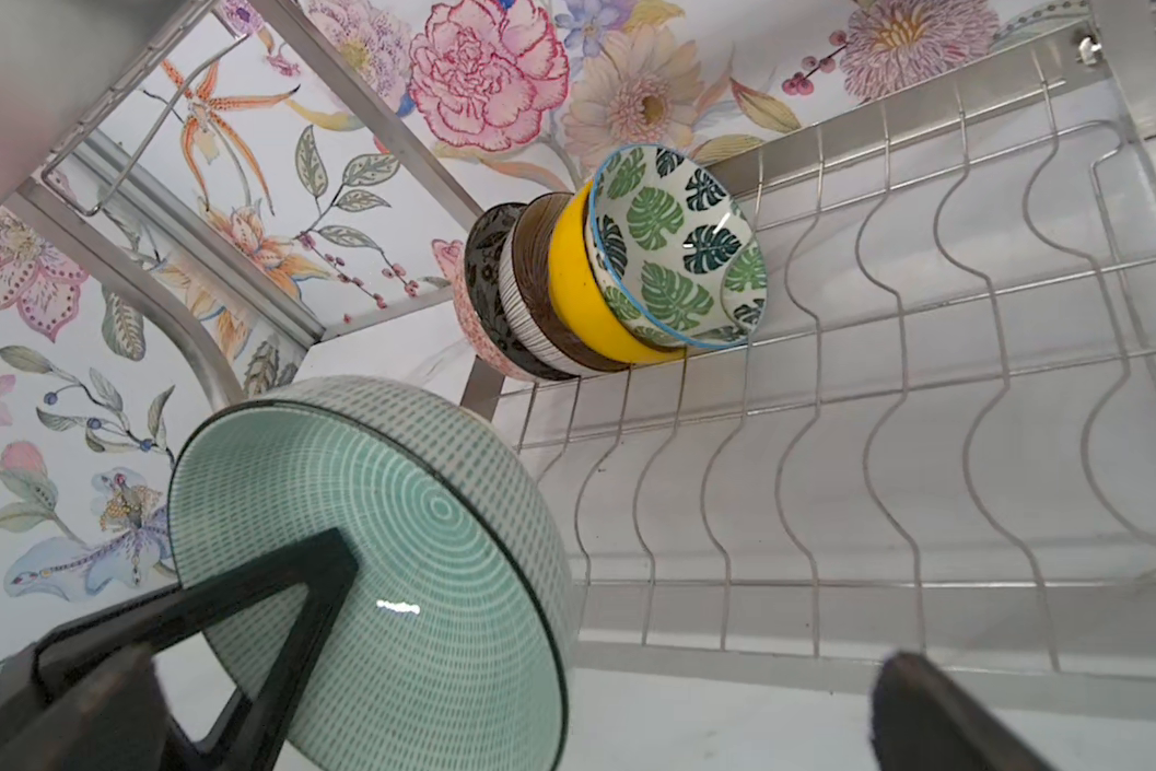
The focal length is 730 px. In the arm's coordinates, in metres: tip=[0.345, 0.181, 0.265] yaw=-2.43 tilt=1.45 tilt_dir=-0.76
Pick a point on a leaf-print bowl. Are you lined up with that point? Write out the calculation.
Leaf-print bowl: pixel (668, 231)
Going straight down, the gripper lands: below the picture
Error right in the picture ≈ -0.013 m
Error up in the picture ≈ 0.341 m
Picture right, in the arm's axes = (cos(yaw), sin(yaw)) = (cos(-2.43), sin(-2.43)) = (-0.757, -0.653)
Picture up, in the arm's axes = (-sin(yaw), cos(yaw)) = (0.653, -0.757)
Move = error right × picture right + error up × picture up = -0.013 × (-0.757, -0.653) + 0.341 × (0.653, -0.757) = (0.233, -0.250) m
New position = tip + move = (0.345, 0.181) + (0.233, -0.250) = (0.578, -0.069) m
Distance to move = √(0.233² + (-0.250)²) = 0.342 m
Lined up (within 0.02 m)? 0.342 ≥ 0.02, so no
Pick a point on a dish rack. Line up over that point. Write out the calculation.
Dish rack: pixel (1040, 326)
Going straight down, the gripper lands: below the picture
Error right in the picture ≈ 0.120 m
Error up in the picture ≈ 0.219 m
Picture right, in the arm's axes = (cos(yaw), sin(yaw)) = (cos(-2.43), sin(-2.43)) = (-0.757, -0.653)
Picture up, in the arm's axes = (-sin(yaw), cos(yaw)) = (0.653, -0.757)
Move = error right × picture right + error up × picture up = 0.120 × (-0.757, -0.653) + 0.219 × (0.653, -0.757) = (0.052, -0.244) m
New position = tip + move = (0.345, 0.181) + (0.052, -0.244) = (0.397, -0.063) m
Distance to move = √(0.052² + (-0.244)²) = 0.249 m
Lined up before the move (within 0.02 m)? 0.249 ≥ 0.02, so no
